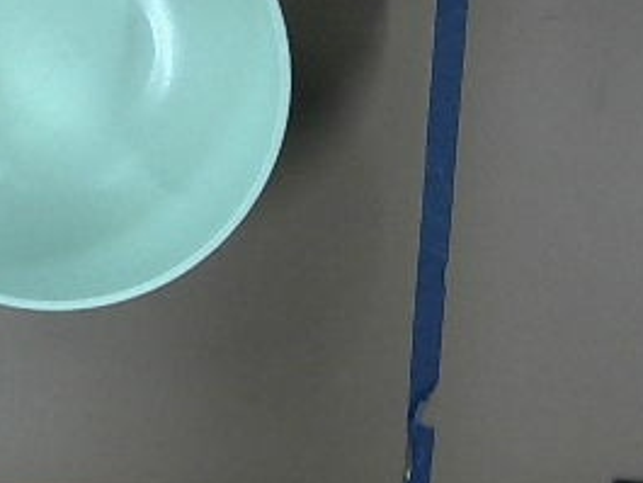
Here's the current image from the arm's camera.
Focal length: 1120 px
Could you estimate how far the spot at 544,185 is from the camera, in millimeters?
about 384 millimeters

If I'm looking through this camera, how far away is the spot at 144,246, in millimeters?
about 340 millimeters

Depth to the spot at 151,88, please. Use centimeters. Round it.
about 35 centimeters

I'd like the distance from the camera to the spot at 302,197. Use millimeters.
about 378 millimeters

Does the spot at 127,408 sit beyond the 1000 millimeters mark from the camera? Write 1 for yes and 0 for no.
0

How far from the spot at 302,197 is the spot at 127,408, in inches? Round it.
about 4 inches

